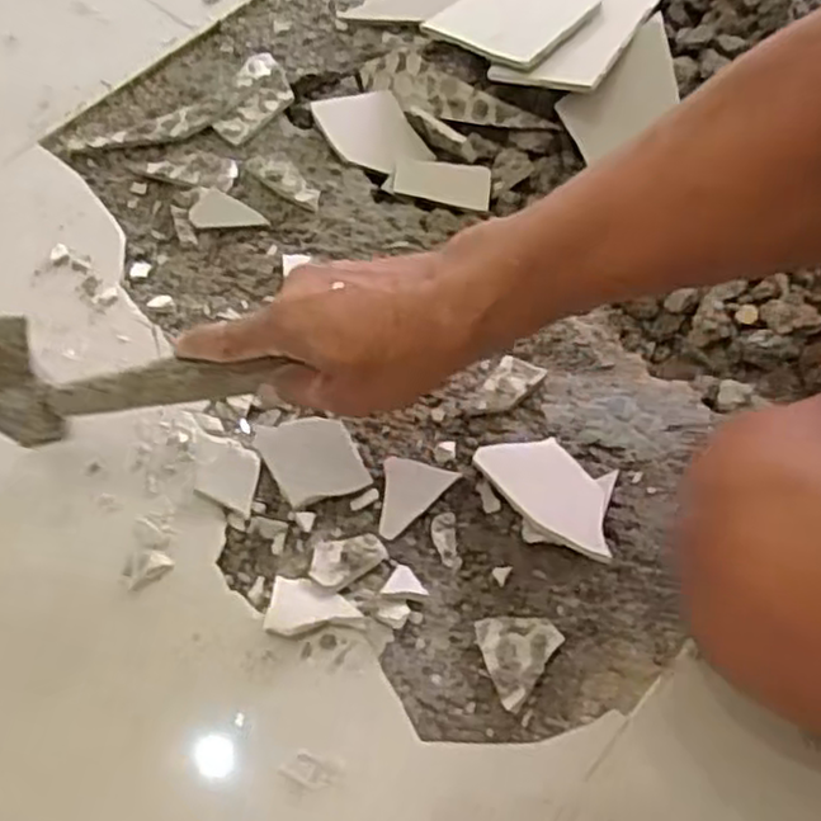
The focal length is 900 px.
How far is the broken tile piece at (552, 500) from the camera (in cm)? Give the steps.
Edges: (474, 453), (604, 526)
Actual span ≈ 9.1 cm
Apparent span = sqrt((604 - 474)^2 + (526 - 453)^2) = 149 px
Depth = focal length * actual span / apparent span = 900 * 9.1 / 149 = 55.0 cm
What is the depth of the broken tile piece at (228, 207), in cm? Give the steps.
Edges: (189, 222), (269, 222)
Actual span ≈ 6.0 cm
Apparent span = 269 - 189 = 80 px
Depth = focal length * actual span / apparent span = 900 * 6.0 / 80 = 67.5 cm
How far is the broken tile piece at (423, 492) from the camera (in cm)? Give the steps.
Edges: (383, 539), (452, 470)
Actual span ≈ 6.1 cm
Apparent span = sqrt((452 - 383)^2 + (539 - 470)^2) = 98 px
Depth = focal length * actual span / apparent span = 900 * 6.1 / 98 = 56.0 cm
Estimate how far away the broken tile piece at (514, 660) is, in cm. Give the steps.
Edges: (515, 617), (515, 715)
Actual span ≈ 5.5 cm
Apparent span = 715 - 617 = 98 px
Depth = focal length * actual span / apparent span = 900 * 5.5 / 98 = 50.5 cm
